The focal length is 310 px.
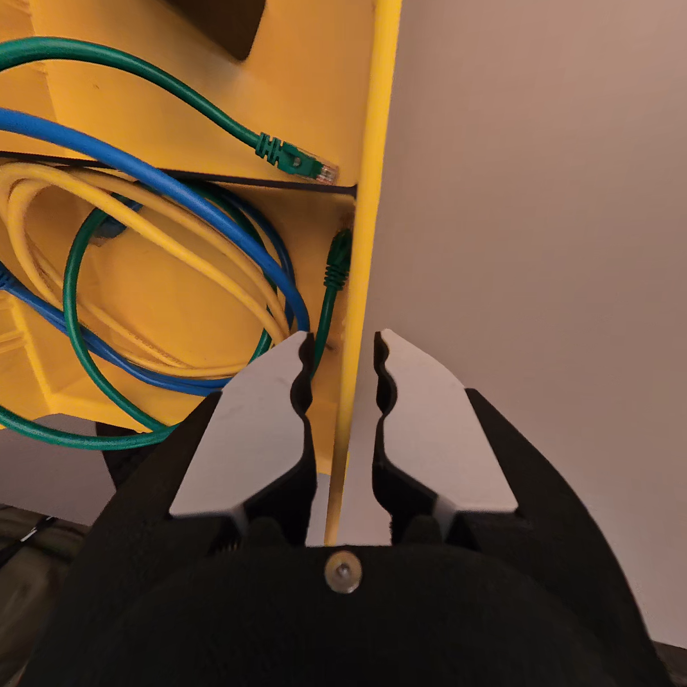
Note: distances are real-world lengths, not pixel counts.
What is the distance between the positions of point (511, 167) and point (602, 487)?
8.21 inches

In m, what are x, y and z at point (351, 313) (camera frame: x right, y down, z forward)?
(0.002, -0.010, 0.104)

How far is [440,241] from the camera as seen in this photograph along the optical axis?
170mm

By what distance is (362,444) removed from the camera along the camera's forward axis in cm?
23.2

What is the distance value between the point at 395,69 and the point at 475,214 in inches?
2.94

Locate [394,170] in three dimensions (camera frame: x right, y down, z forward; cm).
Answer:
(2.6, -8.7, 16.2)

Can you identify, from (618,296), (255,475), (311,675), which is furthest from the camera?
(618,296)

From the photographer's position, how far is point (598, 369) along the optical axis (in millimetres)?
177

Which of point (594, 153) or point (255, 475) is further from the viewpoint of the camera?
point (594, 153)

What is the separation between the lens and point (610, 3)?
0.412 feet

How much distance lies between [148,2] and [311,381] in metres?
0.208

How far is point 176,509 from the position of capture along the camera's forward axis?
6.3 centimetres

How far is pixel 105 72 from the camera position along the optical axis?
0.169 m

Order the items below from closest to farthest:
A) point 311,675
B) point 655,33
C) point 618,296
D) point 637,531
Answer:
1. point 311,675
2. point 655,33
3. point 618,296
4. point 637,531

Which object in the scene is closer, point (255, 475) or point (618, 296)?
point (255, 475)

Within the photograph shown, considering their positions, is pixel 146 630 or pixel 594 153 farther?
pixel 594 153

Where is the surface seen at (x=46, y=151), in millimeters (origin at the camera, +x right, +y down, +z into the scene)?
(-164, -106, 180)

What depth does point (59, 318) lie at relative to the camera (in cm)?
18.4

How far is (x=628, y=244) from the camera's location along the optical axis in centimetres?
15.3

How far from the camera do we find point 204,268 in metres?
0.134

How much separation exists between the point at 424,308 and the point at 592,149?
0.102 meters

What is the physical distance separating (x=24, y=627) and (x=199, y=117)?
1.795 feet

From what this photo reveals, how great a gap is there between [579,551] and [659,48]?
190 mm
